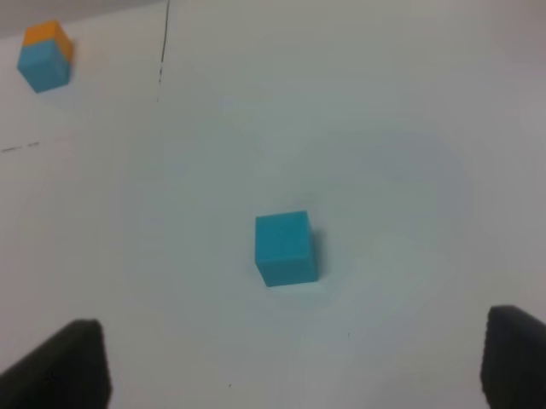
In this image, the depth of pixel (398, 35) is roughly 550 mm.
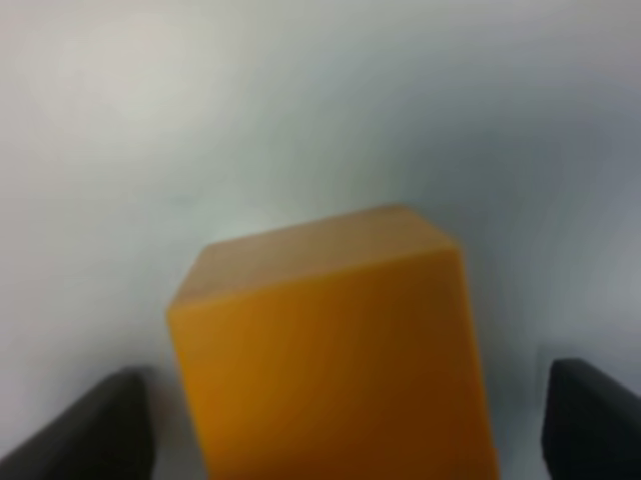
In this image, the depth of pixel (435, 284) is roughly 91 mm.
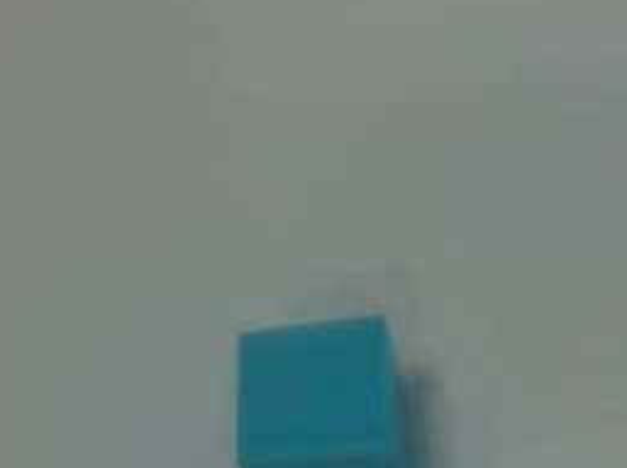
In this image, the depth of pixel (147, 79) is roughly 520 mm.
